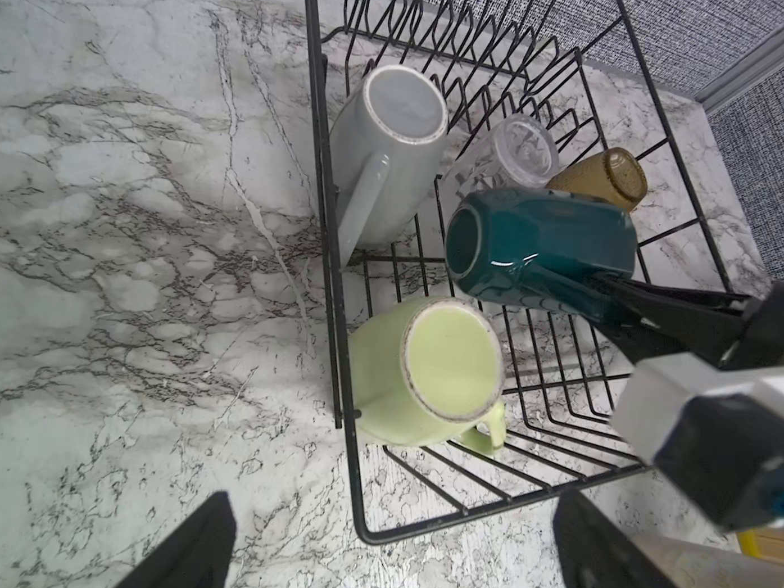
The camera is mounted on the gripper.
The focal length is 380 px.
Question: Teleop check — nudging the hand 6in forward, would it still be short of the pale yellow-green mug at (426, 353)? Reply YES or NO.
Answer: NO

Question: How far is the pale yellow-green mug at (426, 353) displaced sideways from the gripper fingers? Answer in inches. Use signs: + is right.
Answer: 0.7

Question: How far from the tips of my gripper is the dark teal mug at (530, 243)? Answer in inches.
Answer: 6.0

